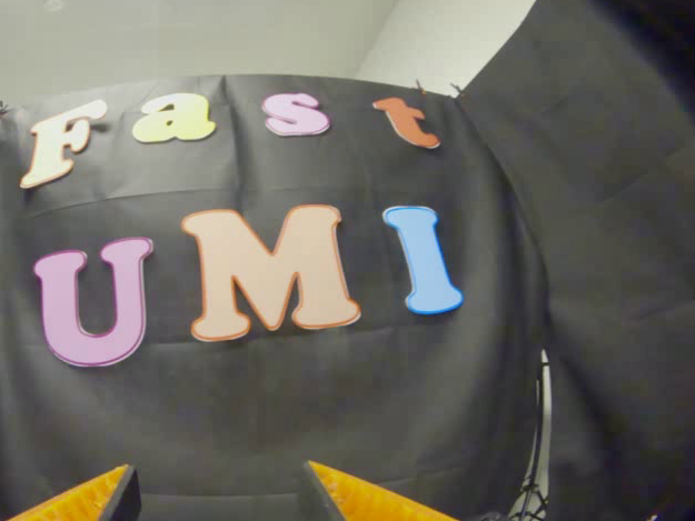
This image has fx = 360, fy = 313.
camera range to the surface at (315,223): 80 cm
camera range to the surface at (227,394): 58 cm
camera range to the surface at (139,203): 74 cm
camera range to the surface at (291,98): 106 cm
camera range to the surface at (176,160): 85 cm
